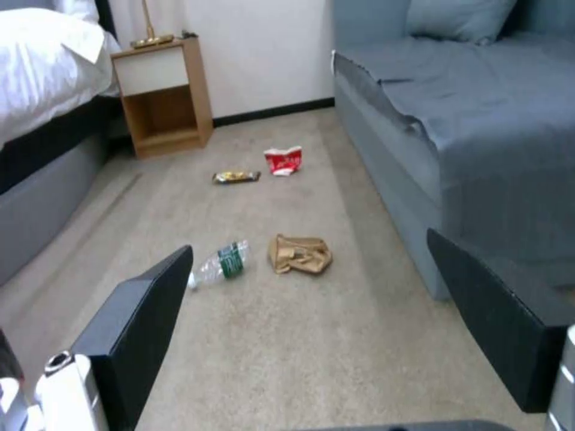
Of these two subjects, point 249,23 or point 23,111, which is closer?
point 23,111

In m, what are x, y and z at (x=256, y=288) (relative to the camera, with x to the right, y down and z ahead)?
(-0.078, 0.146, 0.757)

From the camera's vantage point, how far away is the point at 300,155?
1.238 m

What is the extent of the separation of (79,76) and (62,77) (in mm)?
99

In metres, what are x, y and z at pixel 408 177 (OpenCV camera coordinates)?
(0.274, -0.059, 0.666)

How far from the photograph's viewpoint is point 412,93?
0.699m

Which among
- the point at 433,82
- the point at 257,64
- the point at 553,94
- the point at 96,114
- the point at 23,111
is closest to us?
the point at 553,94

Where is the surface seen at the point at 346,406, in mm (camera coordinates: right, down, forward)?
(101, 249, 502)

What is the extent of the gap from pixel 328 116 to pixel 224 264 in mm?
1244

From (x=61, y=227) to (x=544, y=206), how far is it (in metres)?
1.505

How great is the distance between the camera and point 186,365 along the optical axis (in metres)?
0.612

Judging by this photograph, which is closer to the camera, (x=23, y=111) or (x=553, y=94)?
(x=553, y=94)

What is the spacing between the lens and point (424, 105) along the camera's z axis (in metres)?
0.610

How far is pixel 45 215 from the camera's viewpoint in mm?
1096

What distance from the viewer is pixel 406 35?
160.3 cm

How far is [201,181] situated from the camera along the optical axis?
1341mm

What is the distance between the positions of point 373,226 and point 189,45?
1.298m

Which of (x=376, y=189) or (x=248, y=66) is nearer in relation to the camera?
(x=376, y=189)

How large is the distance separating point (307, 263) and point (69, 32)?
128.9 centimetres

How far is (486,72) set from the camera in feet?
2.379

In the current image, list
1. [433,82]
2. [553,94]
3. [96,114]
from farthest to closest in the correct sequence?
[96,114] > [433,82] > [553,94]

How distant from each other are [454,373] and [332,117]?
143.4 cm

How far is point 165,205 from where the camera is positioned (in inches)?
47.74
